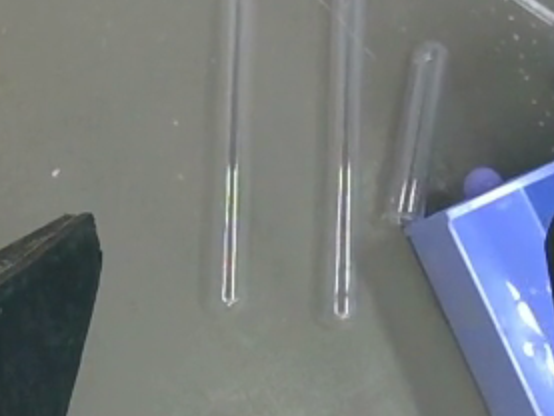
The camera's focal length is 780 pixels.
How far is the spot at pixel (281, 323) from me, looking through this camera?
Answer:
~392 mm
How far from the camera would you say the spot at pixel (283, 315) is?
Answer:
~393 mm
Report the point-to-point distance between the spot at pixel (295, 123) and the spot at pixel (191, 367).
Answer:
~132 mm
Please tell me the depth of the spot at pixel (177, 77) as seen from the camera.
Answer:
~402 mm
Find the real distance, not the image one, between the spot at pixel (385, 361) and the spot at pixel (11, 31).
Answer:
~251 mm
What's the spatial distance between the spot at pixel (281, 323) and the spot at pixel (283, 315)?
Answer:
~4 mm
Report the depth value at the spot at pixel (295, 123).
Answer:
~407 mm
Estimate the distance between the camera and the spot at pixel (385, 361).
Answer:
~396 mm
